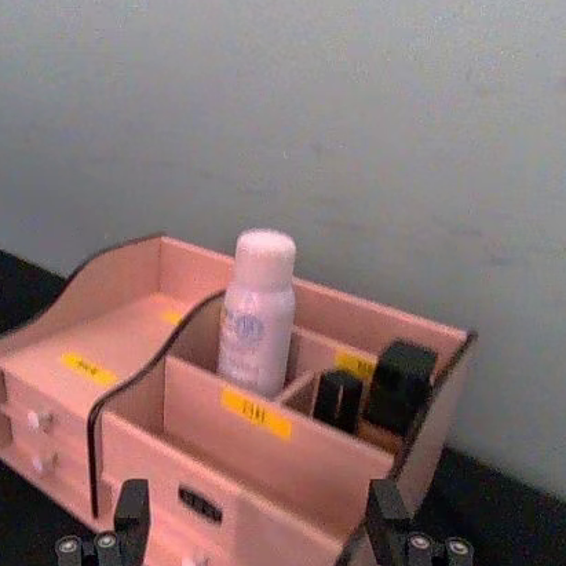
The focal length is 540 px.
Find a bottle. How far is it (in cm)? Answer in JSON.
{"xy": [259, 296], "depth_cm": 31.7}
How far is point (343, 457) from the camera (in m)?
0.297
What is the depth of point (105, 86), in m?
0.581
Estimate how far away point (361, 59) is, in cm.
41.3
